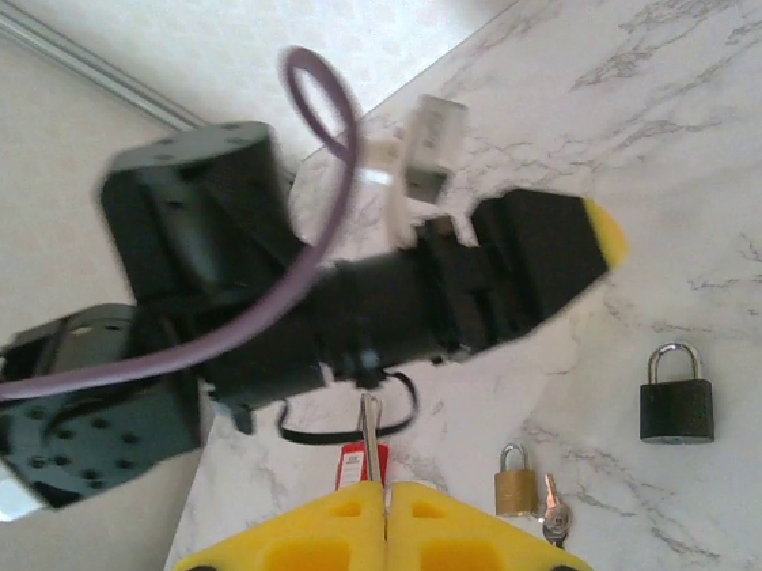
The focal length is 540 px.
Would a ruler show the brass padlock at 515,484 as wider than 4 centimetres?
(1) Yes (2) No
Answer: (2) No
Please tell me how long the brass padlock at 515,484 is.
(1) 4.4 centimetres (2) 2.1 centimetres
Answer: (1) 4.4 centimetres
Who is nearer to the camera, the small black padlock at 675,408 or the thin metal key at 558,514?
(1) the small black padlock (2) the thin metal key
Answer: (1) the small black padlock
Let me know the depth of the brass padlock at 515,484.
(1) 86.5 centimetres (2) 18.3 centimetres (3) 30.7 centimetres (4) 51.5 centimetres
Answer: (3) 30.7 centimetres
